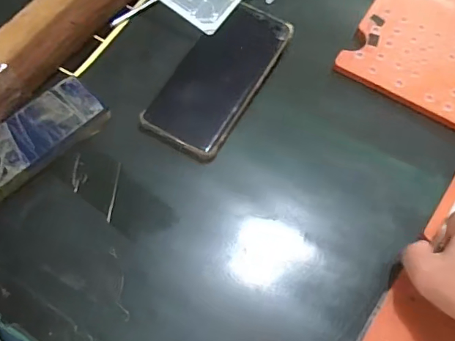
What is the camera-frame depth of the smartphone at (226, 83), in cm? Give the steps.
Opposite edges: (261, 10), (171, 145)
Actual size across the view ≈ 15.2 cm
Size in the image = √((261 − 171)² + (145 − 10)²) = 162 px
Focal length ≈ 430 px
Depth = focal length × actual size ÷ size in the image = 430 × 15.2 ÷ 162 = 40.3 cm
